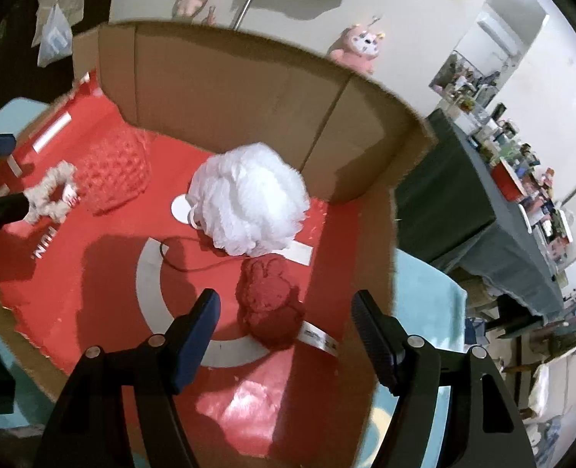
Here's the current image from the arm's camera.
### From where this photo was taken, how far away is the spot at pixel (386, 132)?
17.3 cm.

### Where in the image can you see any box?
(229, 84)

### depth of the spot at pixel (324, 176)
22.9 cm.

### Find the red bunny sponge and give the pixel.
(271, 298)

